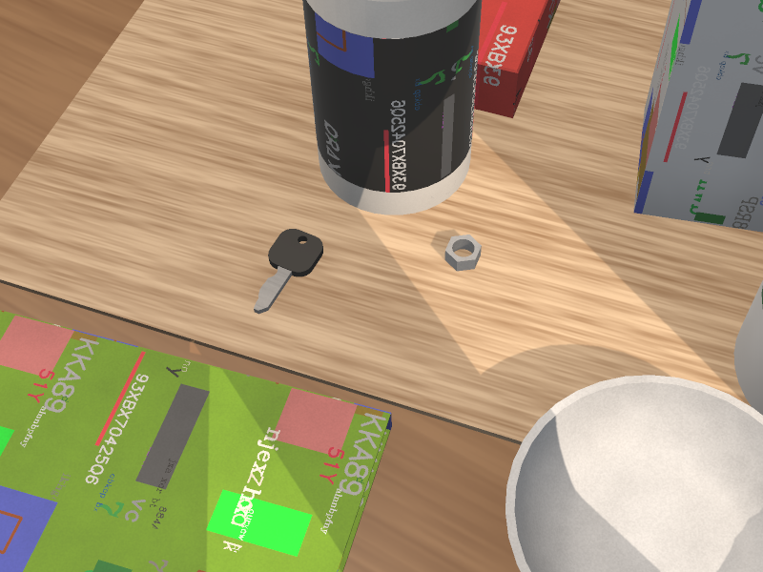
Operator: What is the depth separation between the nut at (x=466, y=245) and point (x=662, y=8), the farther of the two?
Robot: 83 millimetres
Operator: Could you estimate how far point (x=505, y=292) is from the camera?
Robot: 436 millimetres
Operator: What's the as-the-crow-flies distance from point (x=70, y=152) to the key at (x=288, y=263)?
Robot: 119 millimetres
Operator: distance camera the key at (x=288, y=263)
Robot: 442 millimetres
